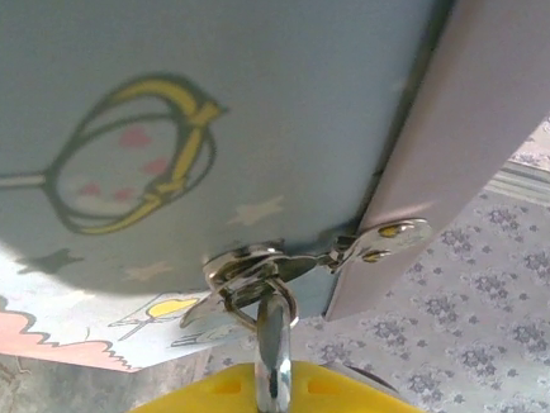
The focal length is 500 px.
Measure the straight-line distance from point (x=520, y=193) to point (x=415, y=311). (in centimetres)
26.7

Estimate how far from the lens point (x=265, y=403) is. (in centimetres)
6.8

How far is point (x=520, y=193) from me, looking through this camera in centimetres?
81.3

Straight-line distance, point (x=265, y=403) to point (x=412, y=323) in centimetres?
71.8

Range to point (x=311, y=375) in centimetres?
8.3

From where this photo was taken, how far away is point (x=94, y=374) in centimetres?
29.9

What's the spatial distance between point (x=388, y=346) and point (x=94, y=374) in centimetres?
51.9

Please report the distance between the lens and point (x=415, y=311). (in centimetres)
74.8

